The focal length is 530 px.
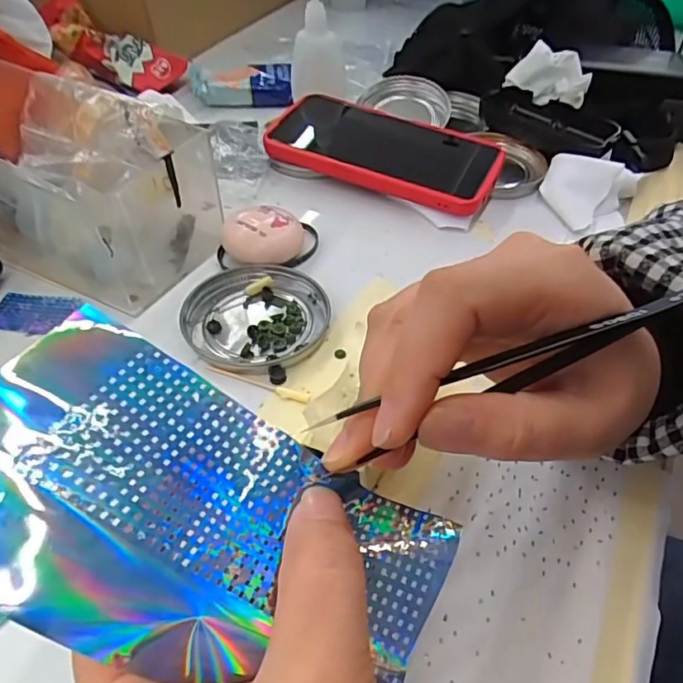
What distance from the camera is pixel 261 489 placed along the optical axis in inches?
5.75

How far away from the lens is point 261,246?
0.367 meters

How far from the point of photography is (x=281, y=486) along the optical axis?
0.148 meters

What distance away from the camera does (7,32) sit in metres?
0.403

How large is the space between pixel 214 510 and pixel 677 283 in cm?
17.4

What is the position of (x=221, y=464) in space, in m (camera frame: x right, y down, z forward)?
(-0.032, 0.035, 0.147)

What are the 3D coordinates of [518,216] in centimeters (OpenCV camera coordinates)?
(13.2, -8.9, 39.0)

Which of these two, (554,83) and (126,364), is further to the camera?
(554,83)

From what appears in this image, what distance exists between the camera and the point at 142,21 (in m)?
0.515

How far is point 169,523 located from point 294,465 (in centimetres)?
3.7

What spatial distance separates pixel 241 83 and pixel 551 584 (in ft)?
1.489

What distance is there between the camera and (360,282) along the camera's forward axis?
33.8cm

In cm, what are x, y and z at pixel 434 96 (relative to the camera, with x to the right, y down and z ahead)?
(8.2, -20.4, 47.3)

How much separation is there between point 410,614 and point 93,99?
330 millimetres

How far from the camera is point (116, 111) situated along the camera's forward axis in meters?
0.336

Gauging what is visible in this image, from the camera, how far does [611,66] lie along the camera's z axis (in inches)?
18.45

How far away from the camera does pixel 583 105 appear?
0.443 meters

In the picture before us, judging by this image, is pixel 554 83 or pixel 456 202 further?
pixel 554 83

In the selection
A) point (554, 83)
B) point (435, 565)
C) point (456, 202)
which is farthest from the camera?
point (554, 83)

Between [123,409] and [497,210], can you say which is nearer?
[123,409]

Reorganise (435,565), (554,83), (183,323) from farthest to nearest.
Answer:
(554,83) → (183,323) → (435,565)

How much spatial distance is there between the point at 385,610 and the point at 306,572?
34mm

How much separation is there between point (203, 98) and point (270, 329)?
0.277m
